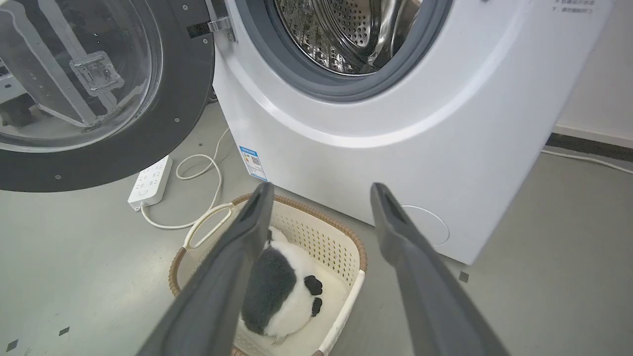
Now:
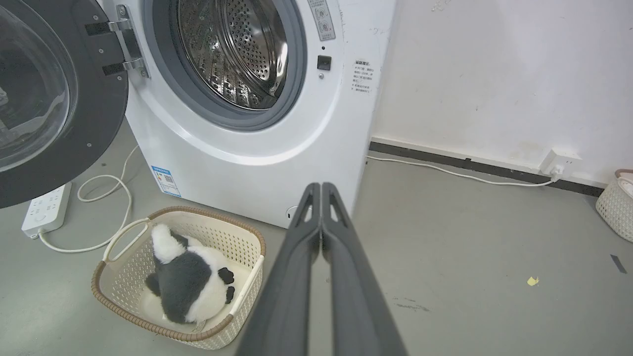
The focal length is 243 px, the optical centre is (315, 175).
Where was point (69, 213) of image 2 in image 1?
[168, 189]
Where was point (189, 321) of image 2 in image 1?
[268, 334]
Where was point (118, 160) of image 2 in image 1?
[212, 141]
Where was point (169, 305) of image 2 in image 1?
[248, 311]
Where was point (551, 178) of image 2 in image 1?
out of view
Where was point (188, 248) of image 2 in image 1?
[271, 243]
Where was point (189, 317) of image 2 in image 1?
[268, 331]
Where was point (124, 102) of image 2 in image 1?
[211, 71]
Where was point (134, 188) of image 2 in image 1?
[224, 169]
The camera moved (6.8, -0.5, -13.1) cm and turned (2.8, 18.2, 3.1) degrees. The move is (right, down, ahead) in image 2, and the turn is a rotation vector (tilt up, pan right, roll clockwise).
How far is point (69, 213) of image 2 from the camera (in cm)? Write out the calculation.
In image 1: (168, 189)
Lens distortion: too large to triangulate
Depth ≈ 73.1 cm
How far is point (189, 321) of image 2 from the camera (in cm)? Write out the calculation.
In image 1: (268, 334)
Lens distortion: small
Corrected for the turn = (268, 334) rotated by (-2.8, -18.2, -3.1) degrees = (187, 377)
Shift in y = 377 - 321 = 56 px
Pixels from centre = 377 - 175 = 202 px
Depth = (focal length · move down - pixels from centre · move ahead) / shift = (243 · (-0.5) - 202 · (-13.1)) / 56 = (-121.5 - (-2646.2)) / 56 = 2524.7 / 56 = 45.1 cm
